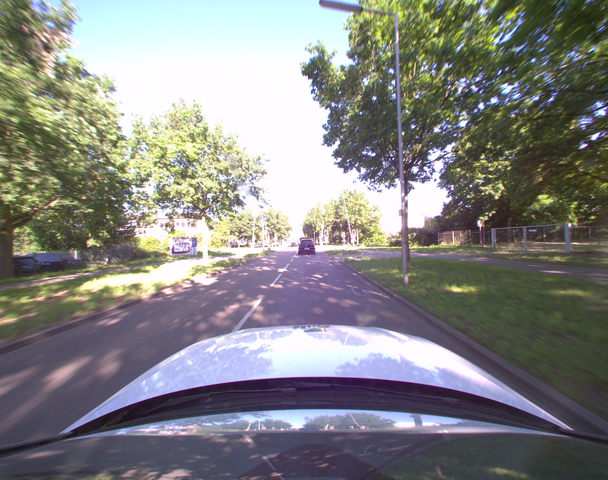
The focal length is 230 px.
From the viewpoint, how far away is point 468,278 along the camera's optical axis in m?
7.21

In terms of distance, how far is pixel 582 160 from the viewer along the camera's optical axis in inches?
510

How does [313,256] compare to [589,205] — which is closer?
[313,256]

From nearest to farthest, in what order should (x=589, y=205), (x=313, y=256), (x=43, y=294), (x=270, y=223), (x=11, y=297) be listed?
(x=11, y=297)
(x=43, y=294)
(x=313, y=256)
(x=589, y=205)
(x=270, y=223)

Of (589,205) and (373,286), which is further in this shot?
(589,205)

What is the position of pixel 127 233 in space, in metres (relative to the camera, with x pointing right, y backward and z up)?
(-19.99, -25.22, 0.56)

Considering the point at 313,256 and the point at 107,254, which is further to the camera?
the point at 107,254

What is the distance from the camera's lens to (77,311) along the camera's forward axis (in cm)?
528

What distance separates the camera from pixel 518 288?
18.5ft

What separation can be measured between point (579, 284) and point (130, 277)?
15.4 meters

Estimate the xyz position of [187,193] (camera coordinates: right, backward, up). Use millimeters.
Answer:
(-7328, -13789, 2723)

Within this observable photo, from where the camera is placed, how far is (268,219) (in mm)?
53621

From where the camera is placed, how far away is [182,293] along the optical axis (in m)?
7.44

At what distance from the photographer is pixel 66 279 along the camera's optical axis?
10847 millimetres

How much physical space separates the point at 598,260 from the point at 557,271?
389 centimetres

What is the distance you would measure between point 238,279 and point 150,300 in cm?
335

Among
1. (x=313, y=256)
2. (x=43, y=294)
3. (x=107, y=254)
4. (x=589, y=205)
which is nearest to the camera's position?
(x=43, y=294)

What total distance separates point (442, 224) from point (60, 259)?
35.4 metres

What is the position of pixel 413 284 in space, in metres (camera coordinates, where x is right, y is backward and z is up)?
(3.08, -6.65, -1.33)

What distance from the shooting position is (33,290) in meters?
7.62

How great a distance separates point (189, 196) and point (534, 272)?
17.7 meters

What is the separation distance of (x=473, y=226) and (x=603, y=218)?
17036 mm

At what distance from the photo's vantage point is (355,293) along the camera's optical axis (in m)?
6.73
